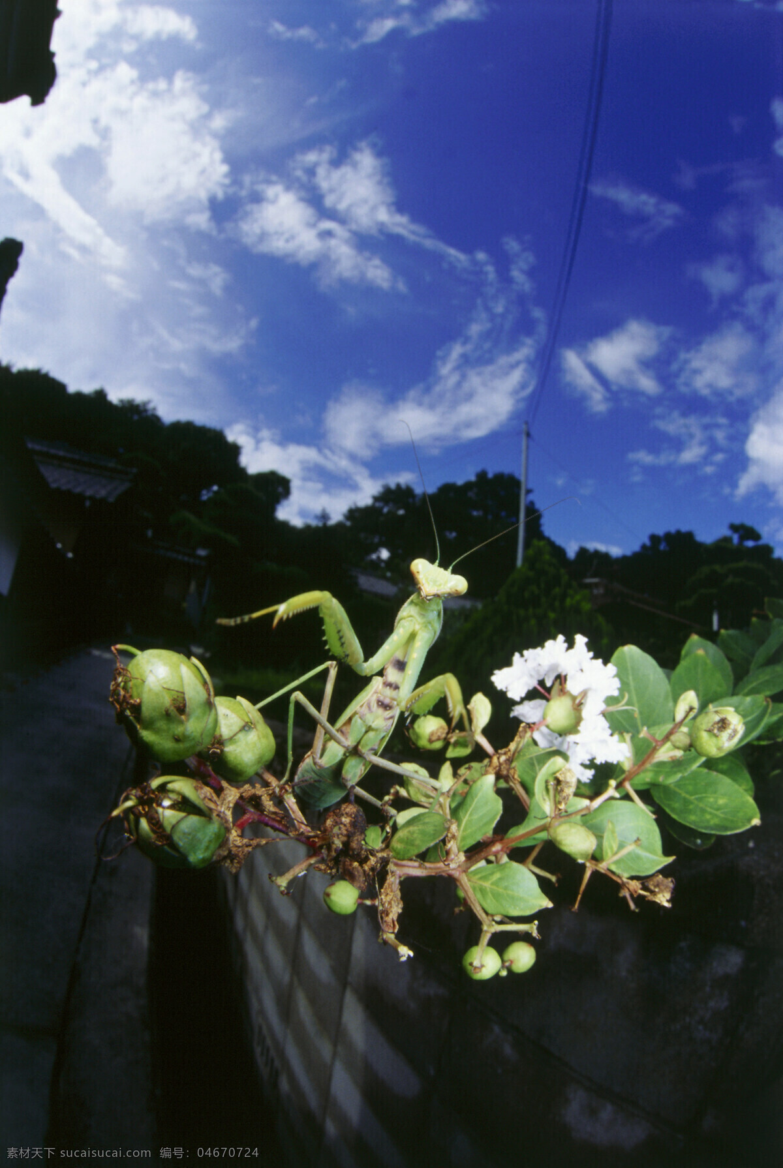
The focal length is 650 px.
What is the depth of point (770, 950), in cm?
15.4
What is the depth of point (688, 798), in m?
0.125
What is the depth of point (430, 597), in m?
0.113
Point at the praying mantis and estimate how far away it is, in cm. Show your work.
Pixel: (381, 689)
Endpoints: (308, 801), (430, 563)
Size in pixels = sqrt((430 - 308)^2 + (801 - 563)^2) = 267 px
True size: about 4.6 cm
Depth = focal length * true size / size in pixels = 650 * 4.6 / 267 = 11.2 cm
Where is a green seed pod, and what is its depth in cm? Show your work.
Pixel: (165, 703)
Endpoints: (132, 660), (200, 750)
Size in pixels = sqrt((200 - 132)^2 + (750 - 660)^2) = 113 px
True size: about 1.5 cm
Depth = focal length * true size / size in pixels = 650 * 1.5 / 113 = 8.6 cm
